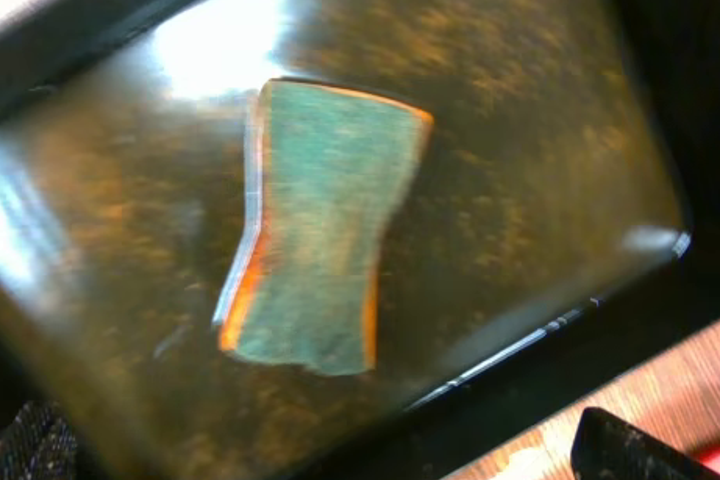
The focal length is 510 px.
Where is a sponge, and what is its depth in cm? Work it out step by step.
Position in the image: (333, 138)
Endpoints: (283, 364), (348, 90)
Size in pixels = sqrt((348 - 283)^2 + (364 - 90)^2) = 282 px
Physical size ≈ 10.6 cm
Distance from the camera = focal length * physical size / size in pixels = 510 * 10.6 / 282 = 19.2 cm
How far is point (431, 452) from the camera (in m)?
0.183
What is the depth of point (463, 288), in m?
0.201
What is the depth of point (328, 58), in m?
0.178
